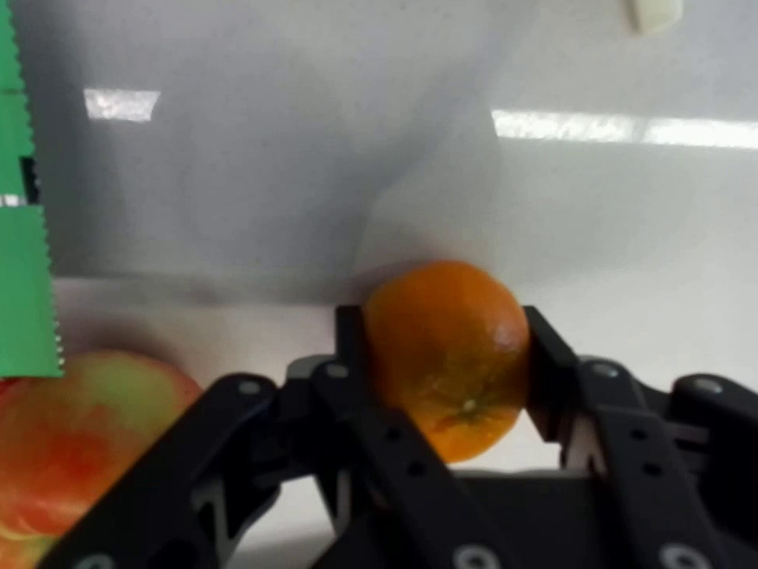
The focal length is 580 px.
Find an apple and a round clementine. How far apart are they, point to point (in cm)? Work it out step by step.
Apple: at (58, 437), depth ≈ 12.5 cm
Round clementine: at (448, 334), depth ≈ 13.8 cm
Difference across the image ≈ 8.9 cm
Depth difference = 13.8 - 12.5 = 1.3 cm
Distance = √(difference across the image² + depth difference²) = √(8.9² + 1.3²) = 9.0 cm
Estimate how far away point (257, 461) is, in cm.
11.6
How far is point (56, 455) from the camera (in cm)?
12.4
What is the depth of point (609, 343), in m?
0.20
